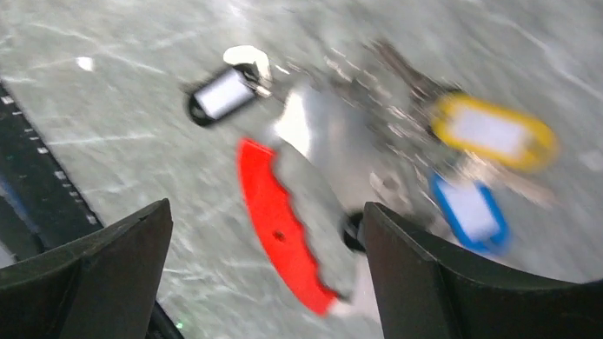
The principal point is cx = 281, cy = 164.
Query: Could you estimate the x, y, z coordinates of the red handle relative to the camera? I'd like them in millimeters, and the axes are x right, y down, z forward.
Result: (-2, 36, 218)
